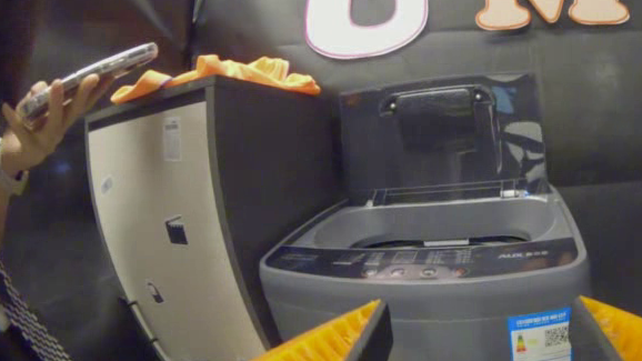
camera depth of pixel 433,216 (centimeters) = 56.6
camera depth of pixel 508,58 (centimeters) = 58.2
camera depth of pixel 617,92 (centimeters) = 51.1
